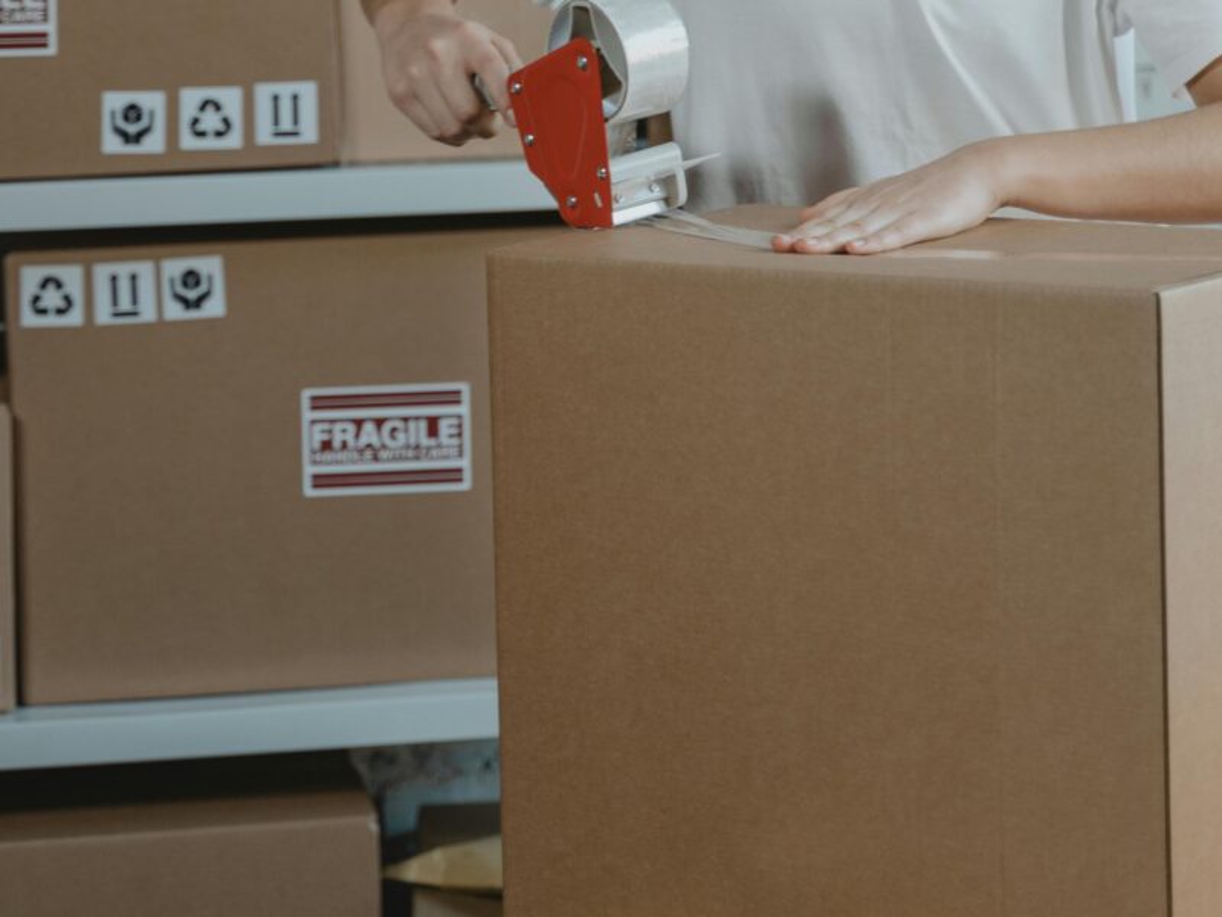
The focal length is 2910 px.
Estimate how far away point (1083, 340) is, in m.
1.457
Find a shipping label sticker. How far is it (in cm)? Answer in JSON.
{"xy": [387, 440], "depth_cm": 251.1}
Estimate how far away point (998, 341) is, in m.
1.478
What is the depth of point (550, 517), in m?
1.606
